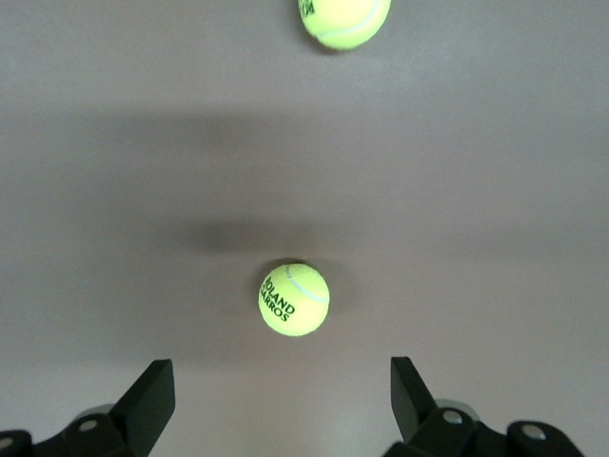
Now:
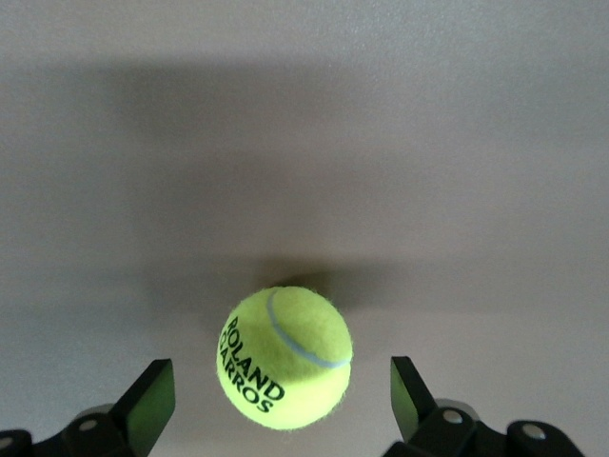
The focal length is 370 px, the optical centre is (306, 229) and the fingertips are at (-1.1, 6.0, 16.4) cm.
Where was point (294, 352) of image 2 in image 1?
[299, 291]
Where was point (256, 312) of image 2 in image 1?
[280, 274]
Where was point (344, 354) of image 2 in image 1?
[324, 295]
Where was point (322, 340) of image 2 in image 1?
[313, 286]
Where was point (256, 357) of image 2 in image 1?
[281, 293]
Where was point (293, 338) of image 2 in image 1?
[299, 285]
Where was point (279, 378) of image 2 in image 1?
[292, 302]
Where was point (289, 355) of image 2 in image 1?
[297, 292]
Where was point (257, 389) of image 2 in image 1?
[281, 308]
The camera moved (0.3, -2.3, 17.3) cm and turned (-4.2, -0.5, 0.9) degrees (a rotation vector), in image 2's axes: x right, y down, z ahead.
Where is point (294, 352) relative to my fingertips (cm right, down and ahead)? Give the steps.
In image 1: (299, 291)
Lens distortion: small
Without the rotation = (299, 291) rotated by (4.2, 0.5, -0.9) degrees = (303, 263)
Shift in y = 263 - 352 = -89 px
Pixels from centre = 263 - 229 = 34 px
Depth = (focal length * move down - pixels from centre * move ahead) / shift = (370 * (-2.3) - 34 * 17.3) / (-89) = (-851 - 588.2) / (-89) = -1439.2 / (-89) = 16.2 cm
Right of the camera = (x - centre x) * depth / focal length = (294 - 306) * 16.2 / 370 = -0.5 cm
Down from the camera = (y - centre y) * depth / focal length = (352 - 229) * 16.2 / 370 = 5.4 cm
Offset = (right, down, depth) - fingertips = (-0.5, 5.4, 16.2) - (-1.1, 6.0, 16.4) = (0.6, -0.6, -0.2) cm
Would closing now pinch that exact spot? yes
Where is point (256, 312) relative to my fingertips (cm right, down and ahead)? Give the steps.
In image 1: (280, 274)
Lens distortion: small
Without the rotation = (280, 274) rotated by (4.2, 0.5, -0.9) degrees = (284, 247)
Shift in y = 247 - 312 = -65 px
Pixels from centre = 247 - 229 = 18 px
Depth = (focal length * move down - pixels from centre * move ahead) / shift = (370 * (-2.3) - 18 * 17.3) / (-65) = (-851 - 311.4) / (-65) = -1162.4 / (-65) = 17.9 cm
Right of the camera = (x - centre x) * depth / focal length = (256 - 306) * 17.9 / 370 = -2.4 cm
Down from the camera = (y - centre y) * depth / focal length = (312 - 229) * 17.9 / 370 = 4.0 cm
Offset = (right, down, depth) - fingertips = (-2.4, 4.0, 17.9) - (-1.1, 6.0, 16.4) = (-1.3, -2.0, 1.5) cm
Would closing now pinch that exact spot? no
